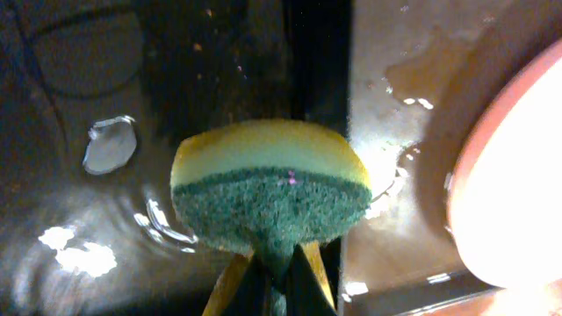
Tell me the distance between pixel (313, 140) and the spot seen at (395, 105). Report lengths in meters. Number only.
0.081
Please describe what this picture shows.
A gripper holds a bent yellow and green sponge above a wet, dark surface, with a pale, rounded object partly visible on the right.
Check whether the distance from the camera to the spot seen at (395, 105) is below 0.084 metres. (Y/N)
N
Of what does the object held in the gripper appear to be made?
Foam with a fibrous scouring layer
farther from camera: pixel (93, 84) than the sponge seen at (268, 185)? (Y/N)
Y
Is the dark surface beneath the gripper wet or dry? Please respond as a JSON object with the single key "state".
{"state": "wet"}
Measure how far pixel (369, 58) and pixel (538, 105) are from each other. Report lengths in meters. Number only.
0.090
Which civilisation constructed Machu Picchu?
The Inca
